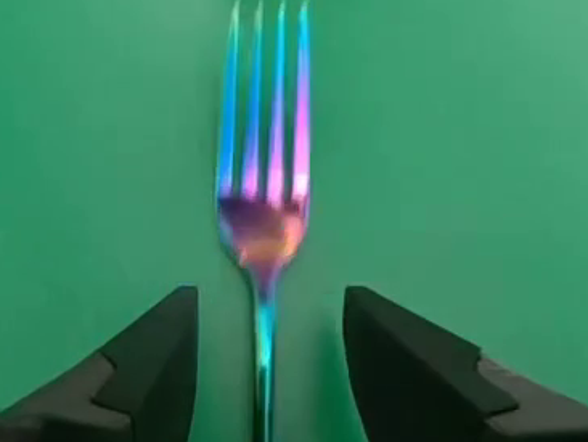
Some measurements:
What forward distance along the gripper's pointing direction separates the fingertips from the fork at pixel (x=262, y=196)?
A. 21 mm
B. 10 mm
A
